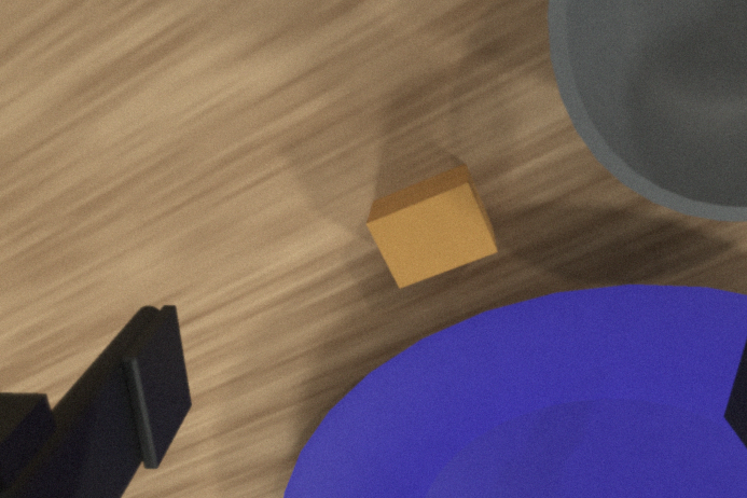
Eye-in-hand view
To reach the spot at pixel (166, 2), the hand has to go left.
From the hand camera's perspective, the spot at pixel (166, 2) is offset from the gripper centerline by 6 cm up.
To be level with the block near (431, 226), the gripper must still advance 3 cm.
